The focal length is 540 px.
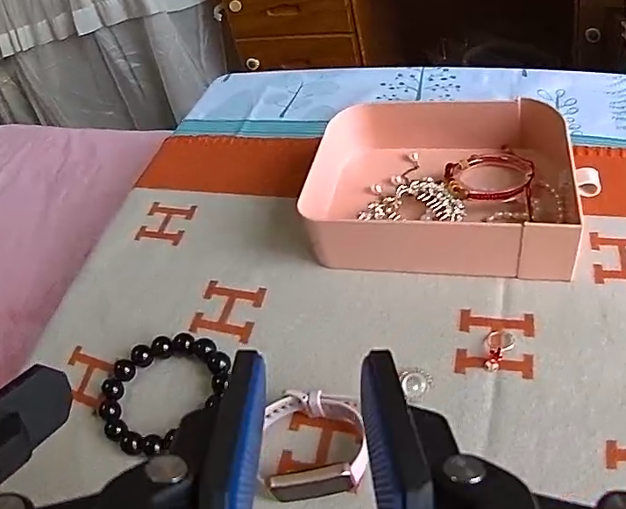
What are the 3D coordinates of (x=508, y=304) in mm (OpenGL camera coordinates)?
(119, -31, -310)

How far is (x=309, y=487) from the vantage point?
247 mm

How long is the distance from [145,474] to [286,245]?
0.310 m

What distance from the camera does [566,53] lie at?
1.121 meters

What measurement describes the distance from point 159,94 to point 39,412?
1.393 meters

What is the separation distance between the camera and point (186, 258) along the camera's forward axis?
0.398 metres

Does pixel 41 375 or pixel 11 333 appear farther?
pixel 11 333

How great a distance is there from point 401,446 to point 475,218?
0.293 meters

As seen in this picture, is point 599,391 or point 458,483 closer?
point 458,483

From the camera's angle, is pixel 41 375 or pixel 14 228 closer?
pixel 41 375

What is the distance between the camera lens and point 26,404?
0.122 meters

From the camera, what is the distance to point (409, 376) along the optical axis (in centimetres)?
29.0

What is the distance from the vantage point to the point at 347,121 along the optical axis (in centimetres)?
40.5

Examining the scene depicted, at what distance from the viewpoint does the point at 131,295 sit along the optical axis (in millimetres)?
385

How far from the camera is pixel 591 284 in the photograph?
304mm

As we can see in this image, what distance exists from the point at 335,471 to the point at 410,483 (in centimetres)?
18.0

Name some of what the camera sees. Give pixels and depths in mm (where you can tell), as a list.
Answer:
- red-stone ring (499,347)
- round brooch (416,382)
- pink smart band (316,448)
- pink tray (433,247): 319 mm
- black bead bracelet (161,404)
- red bangle (490,177)

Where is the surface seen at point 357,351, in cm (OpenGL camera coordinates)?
(2.6, -5.7, -31.3)
